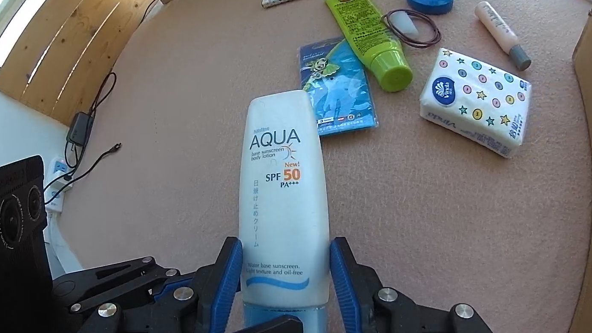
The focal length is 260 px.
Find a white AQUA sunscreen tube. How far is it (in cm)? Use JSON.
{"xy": [283, 196], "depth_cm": 11.0}
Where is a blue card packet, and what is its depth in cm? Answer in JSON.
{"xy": [337, 89], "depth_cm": 19.8}
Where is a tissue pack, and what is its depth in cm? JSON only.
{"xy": [477, 100], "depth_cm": 12.7}
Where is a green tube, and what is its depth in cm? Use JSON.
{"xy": [369, 38], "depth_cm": 19.1}
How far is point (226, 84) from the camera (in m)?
0.270
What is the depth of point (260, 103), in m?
0.134
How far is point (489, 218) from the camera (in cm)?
12.9
